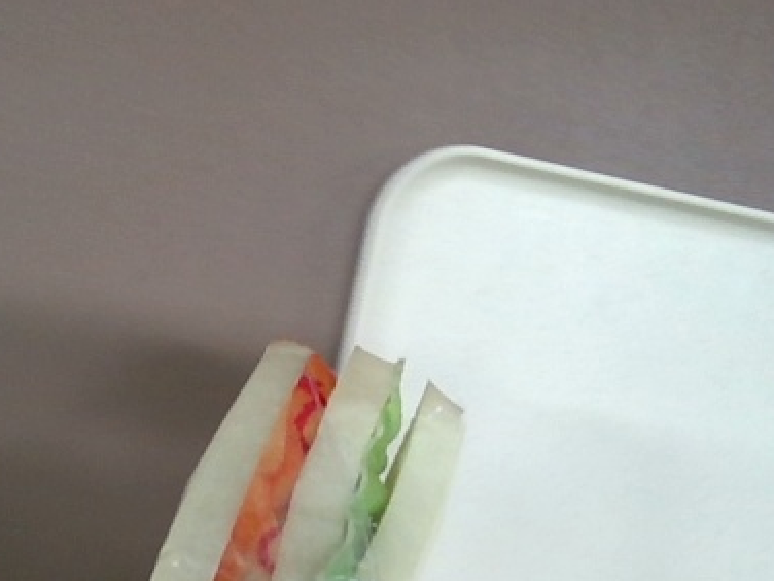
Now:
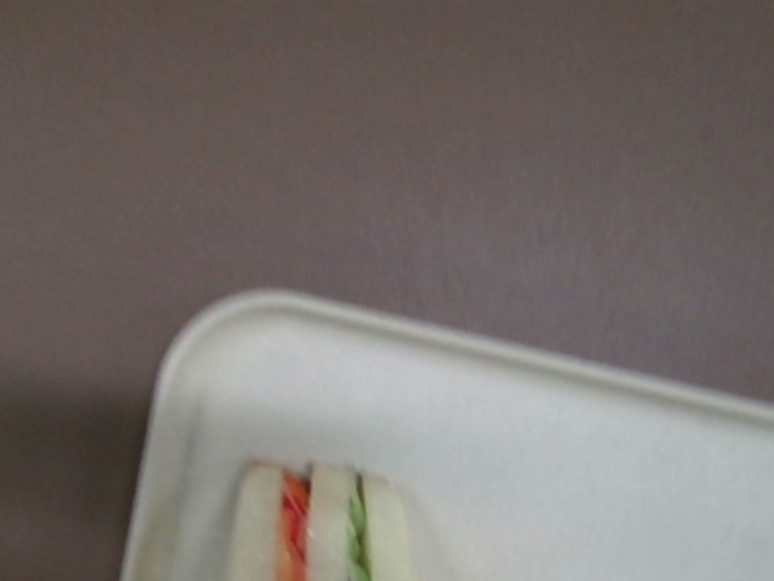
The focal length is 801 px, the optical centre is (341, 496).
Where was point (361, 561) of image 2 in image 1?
moved
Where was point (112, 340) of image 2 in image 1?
[324, 200]
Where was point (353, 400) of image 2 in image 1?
[515, 246]
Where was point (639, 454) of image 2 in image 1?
[744, 288]
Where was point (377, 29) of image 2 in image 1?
out of view
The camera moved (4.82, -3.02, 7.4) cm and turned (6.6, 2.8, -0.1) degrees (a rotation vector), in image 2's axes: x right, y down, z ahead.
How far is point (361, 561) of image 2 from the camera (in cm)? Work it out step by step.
Same point in image 1: it moved, so can't triangulate
Depth by eye ≈ 22.1 cm
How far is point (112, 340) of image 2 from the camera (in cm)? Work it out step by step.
Same point in image 1: (324, 200)
Lens distortion: small
Without the rotation = (324, 200) rotated by (-6.6, -2.8, 0.1) degrees = (286, 300)
Disparity in x = 286 - 112 = 174 px
Pixels from centre = 286 - 341 = -55 px
Depth = (focal length × move right - pixels from centre × move ahead) / disparity = (801 × 4.82 - (-55) × 7.4) / 174 = (3860.82 - (-407)) / 174 = 4267.82 / 174 = 24.5 cm
